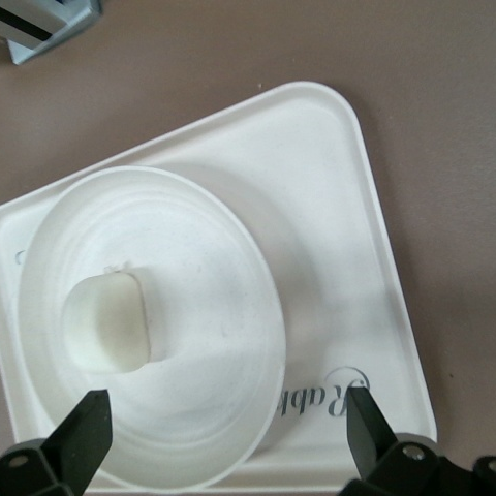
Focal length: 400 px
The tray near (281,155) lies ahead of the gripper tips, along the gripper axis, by 0.077 m.
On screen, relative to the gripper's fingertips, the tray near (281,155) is higher.
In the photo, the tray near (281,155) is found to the right of the gripper.
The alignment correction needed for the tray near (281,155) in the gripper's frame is 0.026 m to the right and 0.105 m up.
